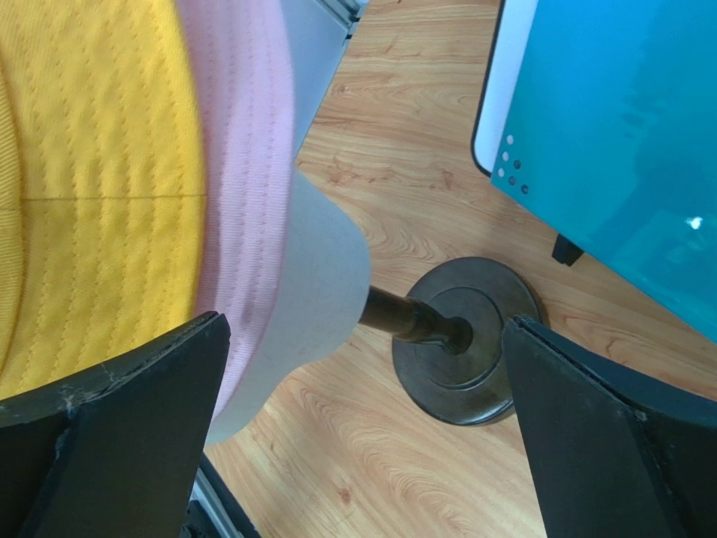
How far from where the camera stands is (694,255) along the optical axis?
28.4cm

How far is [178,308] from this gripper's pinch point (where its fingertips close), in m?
0.055

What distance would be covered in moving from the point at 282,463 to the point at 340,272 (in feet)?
1.372

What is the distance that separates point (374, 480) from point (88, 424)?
450 mm

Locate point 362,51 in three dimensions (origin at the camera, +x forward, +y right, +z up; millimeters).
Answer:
(697, 6, 317)

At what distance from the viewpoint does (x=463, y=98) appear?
54.4 cm

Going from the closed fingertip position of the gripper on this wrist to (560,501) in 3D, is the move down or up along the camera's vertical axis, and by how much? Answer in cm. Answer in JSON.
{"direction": "down", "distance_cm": 3.4}

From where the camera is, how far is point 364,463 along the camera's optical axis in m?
0.498

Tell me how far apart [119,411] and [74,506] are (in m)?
0.017

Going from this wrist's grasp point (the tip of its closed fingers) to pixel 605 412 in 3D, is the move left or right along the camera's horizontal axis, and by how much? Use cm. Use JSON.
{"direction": "right", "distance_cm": 4.3}

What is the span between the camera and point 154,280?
0.463 feet

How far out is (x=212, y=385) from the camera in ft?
0.456

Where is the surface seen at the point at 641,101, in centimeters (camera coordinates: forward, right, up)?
(28.8, 17.2, 10.1)

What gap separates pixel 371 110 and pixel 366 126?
2.3 cm

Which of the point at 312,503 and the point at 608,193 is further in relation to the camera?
the point at 312,503

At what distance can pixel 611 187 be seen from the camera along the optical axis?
32.1cm

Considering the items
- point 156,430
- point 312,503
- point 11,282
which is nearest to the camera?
point 156,430

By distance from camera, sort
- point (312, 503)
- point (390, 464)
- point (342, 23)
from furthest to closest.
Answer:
point (342, 23)
point (312, 503)
point (390, 464)

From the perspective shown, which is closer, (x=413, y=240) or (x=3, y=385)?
(x=3, y=385)

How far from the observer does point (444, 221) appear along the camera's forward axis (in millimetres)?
513

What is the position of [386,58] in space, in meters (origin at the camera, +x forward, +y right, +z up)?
(0.654, 0.039, 0.287)

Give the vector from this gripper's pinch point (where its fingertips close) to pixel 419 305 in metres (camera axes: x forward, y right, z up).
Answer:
(0.234, 0.048, -0.012)

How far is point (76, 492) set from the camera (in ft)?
0.248

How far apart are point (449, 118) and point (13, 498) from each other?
0.548 m

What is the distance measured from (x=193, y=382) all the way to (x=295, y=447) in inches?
18.92

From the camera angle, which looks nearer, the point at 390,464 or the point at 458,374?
the point at 458,374

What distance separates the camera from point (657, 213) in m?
0.298
